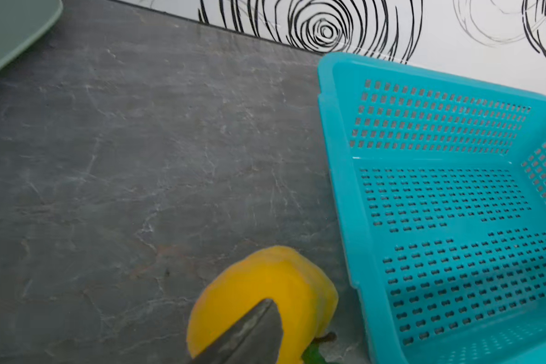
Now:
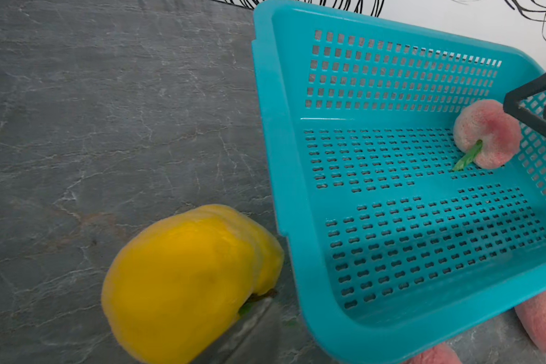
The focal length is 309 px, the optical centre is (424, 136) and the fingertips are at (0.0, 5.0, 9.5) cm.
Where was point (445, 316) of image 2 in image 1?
out of view
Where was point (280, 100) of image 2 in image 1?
[343, 145]
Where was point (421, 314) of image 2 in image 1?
out of view
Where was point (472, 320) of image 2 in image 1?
out of view
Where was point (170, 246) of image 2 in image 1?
[250, 288]
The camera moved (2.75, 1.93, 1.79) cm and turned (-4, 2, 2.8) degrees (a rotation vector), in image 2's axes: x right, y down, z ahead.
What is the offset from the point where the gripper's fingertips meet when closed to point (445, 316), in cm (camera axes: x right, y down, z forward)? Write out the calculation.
Match in image 1: out of view, so can't triangulate
Estimated depth ≈ 14.6 cm
Right of the camera ≈ 1.0 cm
Down from the camera ≈ 8.0 cm
From the fingertips = (right, down, depth) - fingertips = (1.0, 8.0, 14.6) - (0.0, 5.0, 9.5) = (1.0, 3.0, 5.1) cm
Is that point where the fingertips would close? no
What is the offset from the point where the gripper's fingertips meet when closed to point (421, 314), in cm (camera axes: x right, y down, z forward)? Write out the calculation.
Match in image 1: out of view, so can't triangulate
Estimated depth ≈ 14.5 cm
Right of the camera ≈ -0.2 cm
Down from the camera ≈ 7.8 cm
From the fingertips = (right, down, depth) - fingertips = (-0.2, 7.8, 14.5) - (0.0, 5.0, 9.5) = (-0.2, 2.8, 5.0) cm
Is that point where the fingertips would close? no
